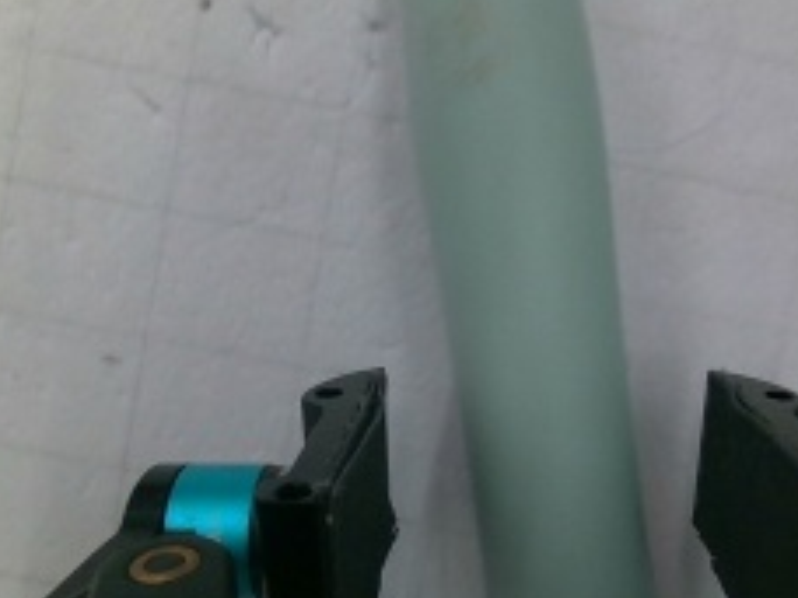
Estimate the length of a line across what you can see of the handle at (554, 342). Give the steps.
Physical size: about 2.3 cm
Edge pixels: (452, 355), (622, 335)
Size in the image = sqrt((622 - 452)^2 + (355 - 335)^2) = 171 px
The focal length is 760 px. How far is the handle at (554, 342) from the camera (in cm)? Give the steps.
Depth = focal length * physical size / size in the image = 760 * 2.3 / 171 = 10.2 cm
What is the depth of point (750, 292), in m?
0.117
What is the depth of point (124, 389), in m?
0.115
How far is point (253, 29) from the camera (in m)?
0.113
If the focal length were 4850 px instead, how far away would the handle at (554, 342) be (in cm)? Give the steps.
Depth = focal length * physical size / size in the image = 4850 * 2.3 / 171 = 65.2 cm
